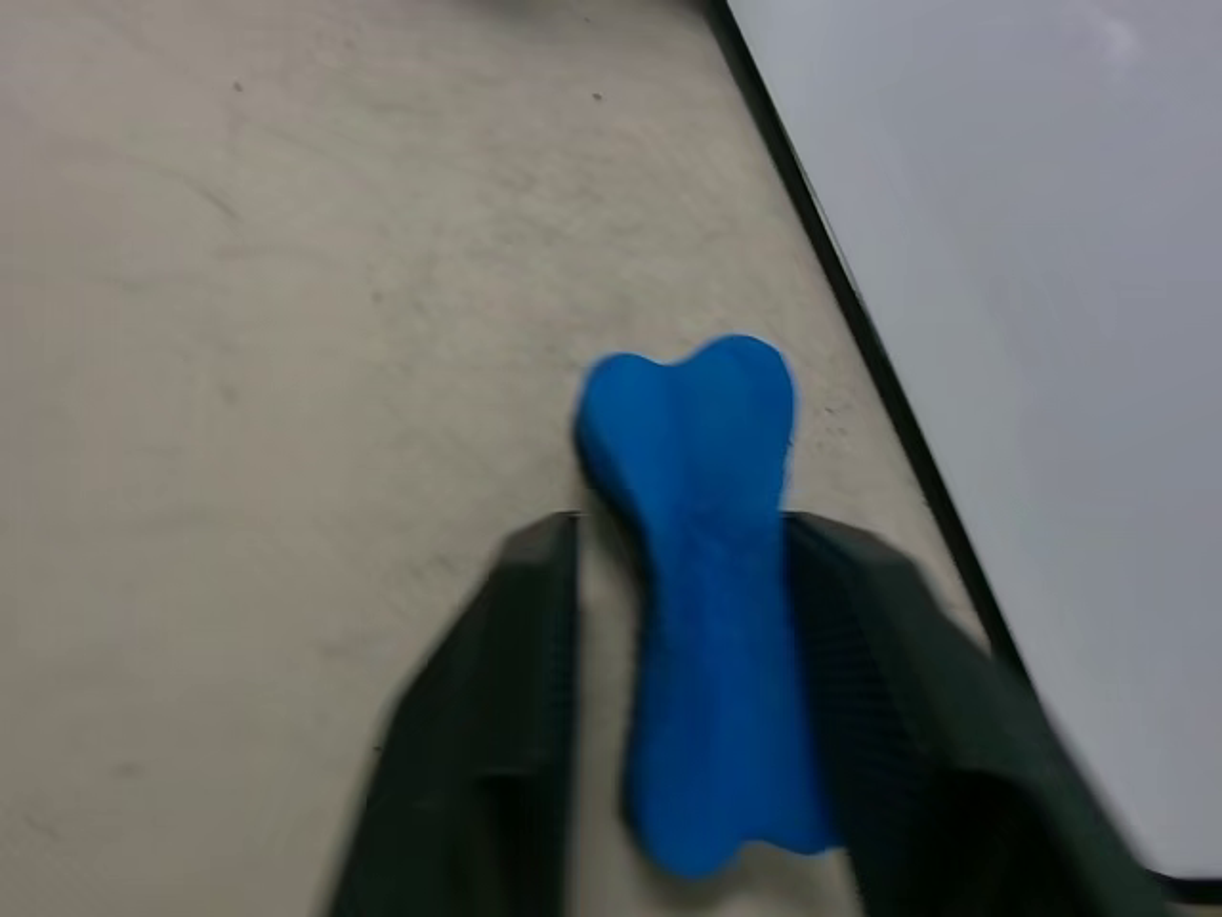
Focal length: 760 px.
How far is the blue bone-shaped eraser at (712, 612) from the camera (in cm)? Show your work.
Real span ≈ 6.4 cm
Opposite edges: (678, 364), (745, 841)
Span in the image = √((745 − 678)² + (841 − 364)²) = 482 px
Distance = focal length × real span / span in the image = 760 × 6.4 / 482 = 10.1 cm
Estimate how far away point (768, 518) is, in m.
0.10
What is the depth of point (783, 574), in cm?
10.0
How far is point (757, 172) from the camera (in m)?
0.19
